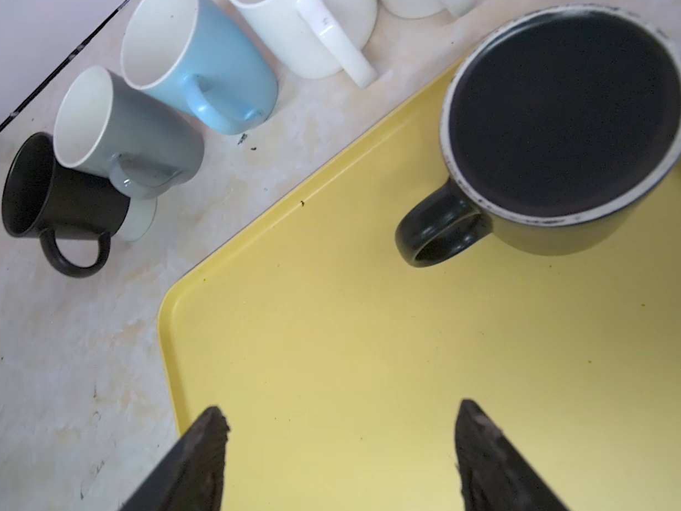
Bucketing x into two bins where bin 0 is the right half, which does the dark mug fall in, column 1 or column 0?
Column 0.
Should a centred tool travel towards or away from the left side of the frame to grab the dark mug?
Away from.
